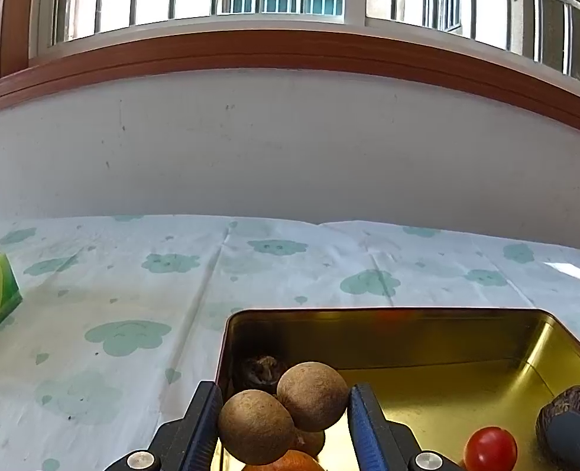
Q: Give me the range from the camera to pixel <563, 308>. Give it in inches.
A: 12.6 inches from the camera.
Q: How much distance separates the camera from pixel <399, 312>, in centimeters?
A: Depth: 21.5 centimeters.
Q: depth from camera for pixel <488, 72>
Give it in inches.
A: Around 20.1 inches.
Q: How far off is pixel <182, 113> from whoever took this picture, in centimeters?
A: That's 57.2 centimeters.
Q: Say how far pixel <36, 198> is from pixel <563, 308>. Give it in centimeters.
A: 90.1 centimeters or so.
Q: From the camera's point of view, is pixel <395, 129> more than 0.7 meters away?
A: no
